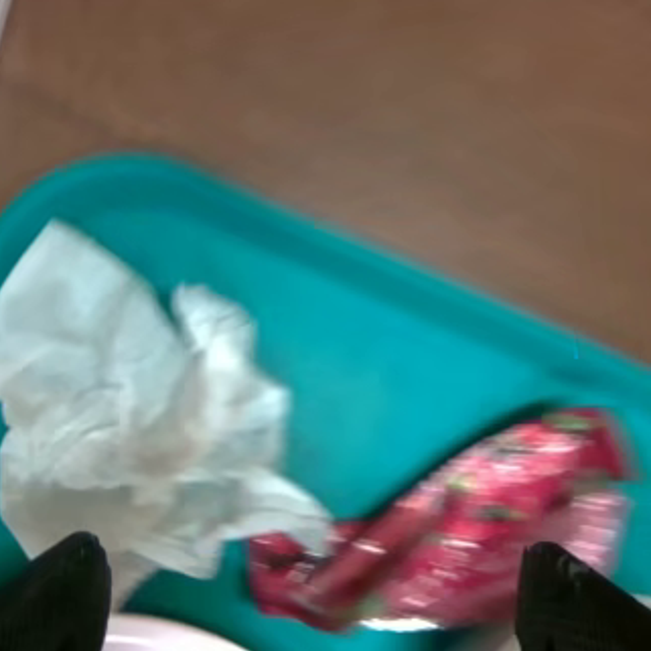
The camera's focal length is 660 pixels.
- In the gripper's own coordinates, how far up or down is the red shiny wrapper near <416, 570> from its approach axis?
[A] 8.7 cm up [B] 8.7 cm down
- B
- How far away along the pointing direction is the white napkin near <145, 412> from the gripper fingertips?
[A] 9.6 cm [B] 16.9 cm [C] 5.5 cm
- A
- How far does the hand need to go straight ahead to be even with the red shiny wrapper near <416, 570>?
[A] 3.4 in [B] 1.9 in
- A
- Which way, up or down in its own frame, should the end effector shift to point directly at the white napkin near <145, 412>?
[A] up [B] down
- B
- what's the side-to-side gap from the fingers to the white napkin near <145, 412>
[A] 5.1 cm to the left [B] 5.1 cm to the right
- A
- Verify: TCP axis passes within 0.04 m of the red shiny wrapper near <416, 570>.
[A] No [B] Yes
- A
